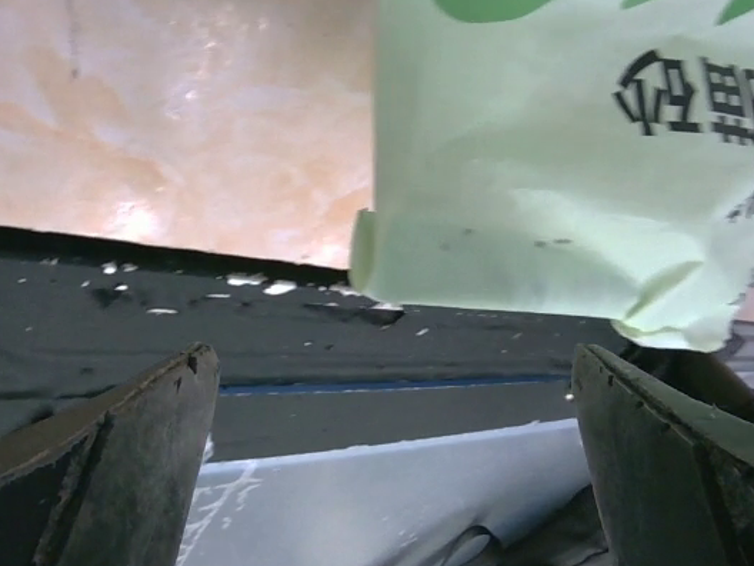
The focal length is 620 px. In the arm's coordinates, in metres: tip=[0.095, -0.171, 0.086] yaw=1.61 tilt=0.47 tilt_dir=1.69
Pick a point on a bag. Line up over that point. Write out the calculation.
Bag: pixel (643, 73)
Spot straight below the gripper: (276, 161)
Gap right in the image ~ 0.095 m
Gap up in the image ~ 0.032 m
Image right, in the arm's axes = (cos(yaw), sin(yaw)) = (cos(1.61), sin(1.61)) = (-0.039, 0.999)
Image up, in the arm's axes = (-sin(yaw), cos(yaw)) = (-0.999, -0.039)
Move = gap right * image right + gap up * image up = 0.095 * (-0.039, 0.999) + 0.032 * (-0.999, -0.039) = (-0.036, 0.094) m
New position = tip + move = (0.095, -0.171) + (-0.036, 0.094) = (0.059, -0.077) m
Length of the move = sqrt((-0.036)**2 + 0.094**2) = 0.101 m
Lined up to begin with (within 0.02 m)? 0.101 >= 0.02, so no
